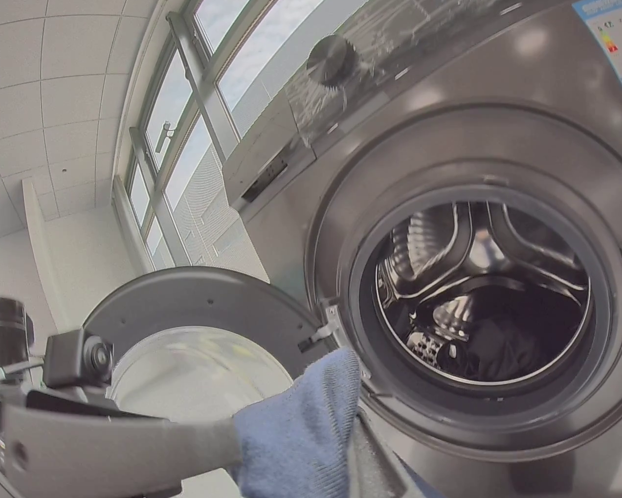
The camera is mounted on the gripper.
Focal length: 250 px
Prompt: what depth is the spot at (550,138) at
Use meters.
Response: 0.15

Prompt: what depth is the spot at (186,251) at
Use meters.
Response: 2.60

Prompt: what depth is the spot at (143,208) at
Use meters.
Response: 3.09

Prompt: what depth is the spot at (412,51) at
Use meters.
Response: 0.19

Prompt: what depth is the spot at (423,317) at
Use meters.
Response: 0.59

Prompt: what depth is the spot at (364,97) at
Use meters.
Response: 0.24

